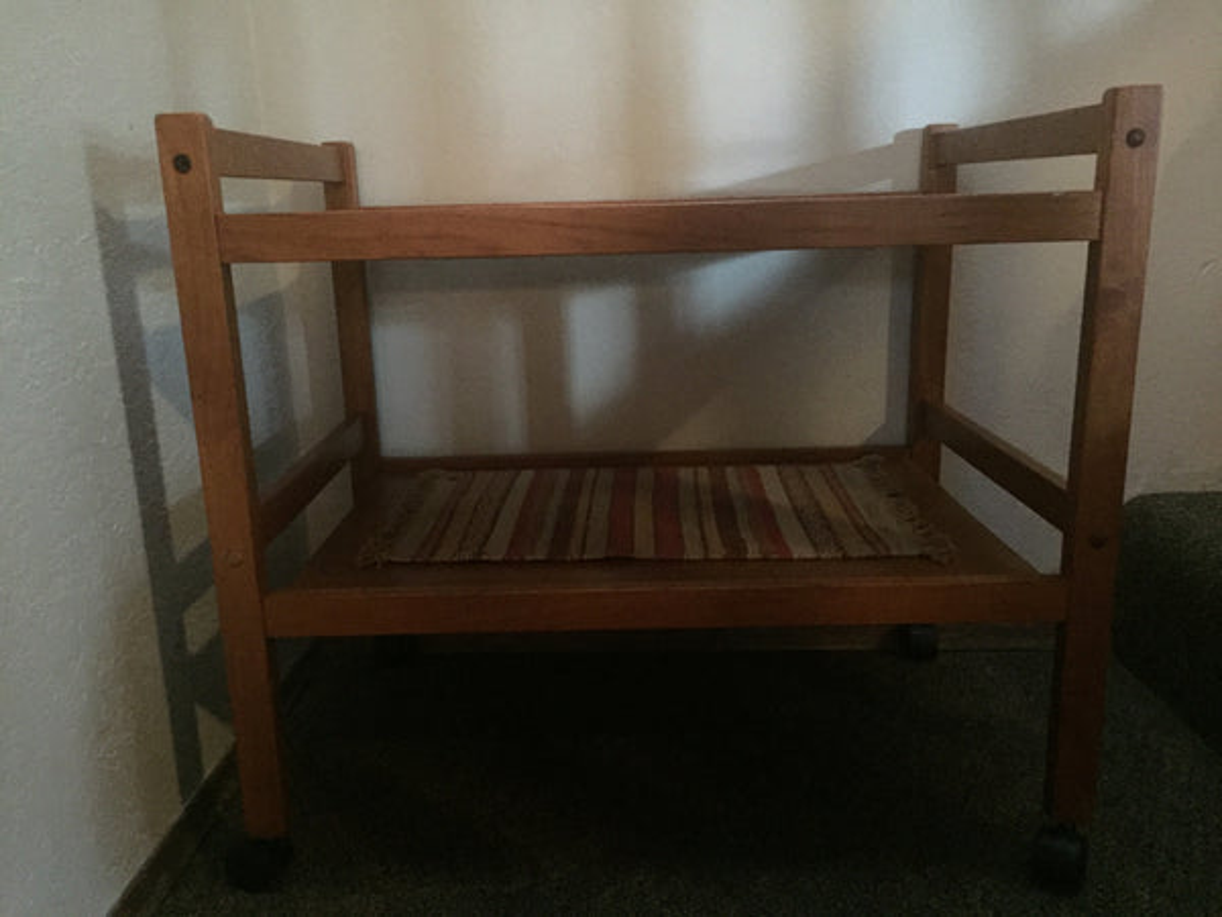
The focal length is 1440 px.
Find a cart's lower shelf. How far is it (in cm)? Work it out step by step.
Location: (664, 583)
Edge pixels: (267, 602), (1062, 577)
Size in the image = sqrt((1062 - 267)^2 + (602 - 577)^2) = 795 px
Real size: about 59.8 cm
Distance = focal length * real size / size in the image = 1440 * 59.8 / 795 = 108.3 cm
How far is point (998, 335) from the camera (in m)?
1.435
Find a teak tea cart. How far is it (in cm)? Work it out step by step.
Location: (671, 583)
Edge pixels: (198, 437), (1127, 412)
Size in the image = sqrt((1127 - 198)^2 + (437 - 412)^2) = 929 px
Real size: about 69.5 cm
Distance = focal length * real size / size in the image = 1440 * 69.5 / 929 = 107.7 cm
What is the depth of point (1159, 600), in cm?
137.5
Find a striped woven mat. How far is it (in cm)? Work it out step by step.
Location: (656, 514)
Edge pixels: (367, 543), (937, 534)
Size in the image = sqrt((937 - 367)^2 + (543 - 534)^2) = 570 px
Real size: about 49.8 cm
Distance = focal length * real size / size in the image = 1440 * 49.8 / 570 = 125.8 cm
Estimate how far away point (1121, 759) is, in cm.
126.5
